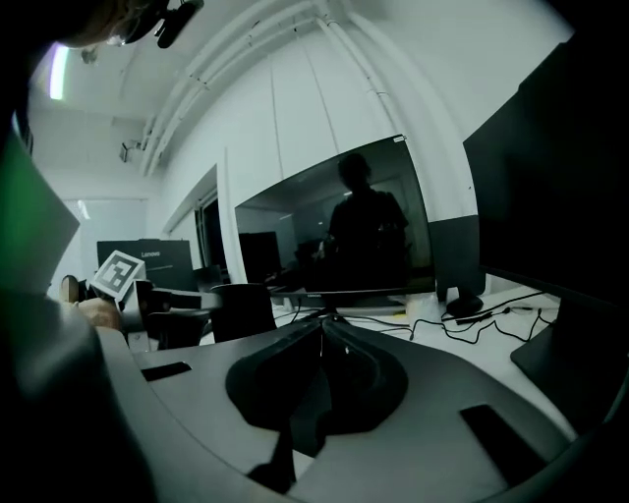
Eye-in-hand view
Calculate the distance from the point at (320, 154) to the point at (213, 213). Measure in cm.
approx. 138.9cm
What is the distance between the camera and the point at (371, 156) in cm?
approx. 30.0cm
Using depth, how far is the point at (279, 168) from the point at (196, 217) in cm?
approx. 145.5cm
Where along the depth axis is the point at (320, 154), counting from the camera in cm?
approx. 60.1cm
